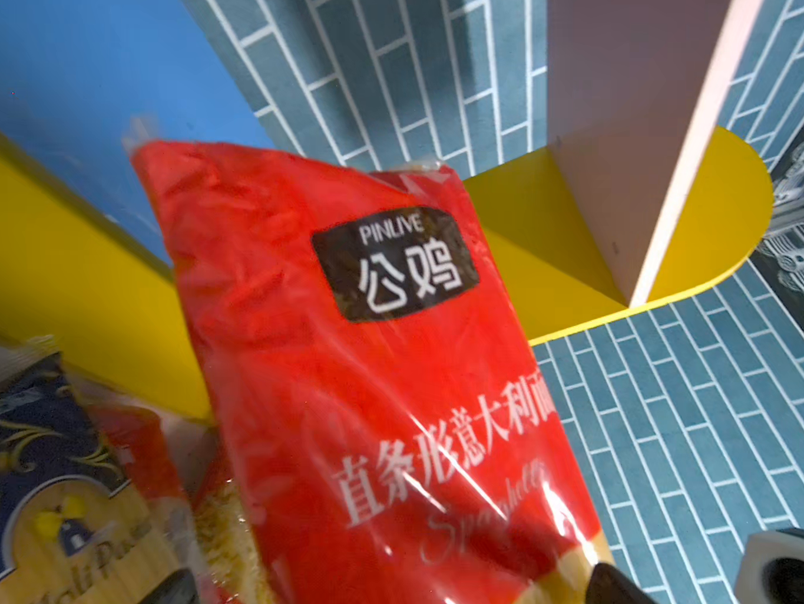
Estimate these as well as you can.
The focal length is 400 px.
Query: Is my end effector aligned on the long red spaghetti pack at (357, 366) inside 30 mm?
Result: No.
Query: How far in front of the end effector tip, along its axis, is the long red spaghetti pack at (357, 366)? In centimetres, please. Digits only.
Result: 1.4
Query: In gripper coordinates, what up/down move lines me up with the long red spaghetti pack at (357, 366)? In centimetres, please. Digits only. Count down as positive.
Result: -4.7
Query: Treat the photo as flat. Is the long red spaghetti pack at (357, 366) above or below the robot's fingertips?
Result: Above.
